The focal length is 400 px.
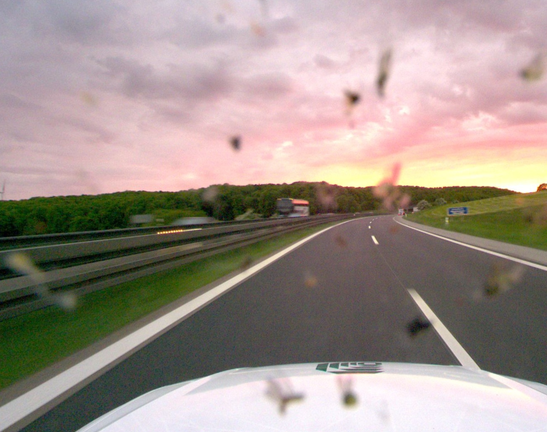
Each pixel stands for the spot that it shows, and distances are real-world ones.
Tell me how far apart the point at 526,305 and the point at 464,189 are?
35025mm

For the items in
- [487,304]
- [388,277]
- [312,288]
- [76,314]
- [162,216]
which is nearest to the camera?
[487,304]

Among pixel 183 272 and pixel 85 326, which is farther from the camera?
pixel 183 272

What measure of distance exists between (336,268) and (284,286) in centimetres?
262

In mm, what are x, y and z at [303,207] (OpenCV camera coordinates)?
(5656, -1574, 70882)

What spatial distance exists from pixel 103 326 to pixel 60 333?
591mm

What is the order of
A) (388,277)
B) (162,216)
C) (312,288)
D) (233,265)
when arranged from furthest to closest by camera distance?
(162,216)
(233,265)
(388,277)
(312,288)

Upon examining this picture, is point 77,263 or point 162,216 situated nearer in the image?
point 77,263

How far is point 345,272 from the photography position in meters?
9.85

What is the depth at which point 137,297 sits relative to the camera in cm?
751

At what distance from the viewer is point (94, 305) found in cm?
691

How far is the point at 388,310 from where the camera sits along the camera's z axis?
6.00 metres

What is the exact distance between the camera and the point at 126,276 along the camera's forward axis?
719 cm

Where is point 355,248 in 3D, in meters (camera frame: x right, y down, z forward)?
(3.42, 1.31, 16.18)

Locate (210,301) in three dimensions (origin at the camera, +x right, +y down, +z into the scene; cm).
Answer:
(-101, 145, 727)

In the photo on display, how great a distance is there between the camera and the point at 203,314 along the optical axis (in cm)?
637

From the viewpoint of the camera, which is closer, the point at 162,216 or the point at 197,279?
the point at 197,279

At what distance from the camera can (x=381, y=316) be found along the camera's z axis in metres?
5.65

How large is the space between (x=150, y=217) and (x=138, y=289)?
40962 mm

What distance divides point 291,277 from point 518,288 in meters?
4.82

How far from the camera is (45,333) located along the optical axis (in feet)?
17.4

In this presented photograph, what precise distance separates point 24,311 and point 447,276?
758cm

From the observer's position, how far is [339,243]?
18654mm
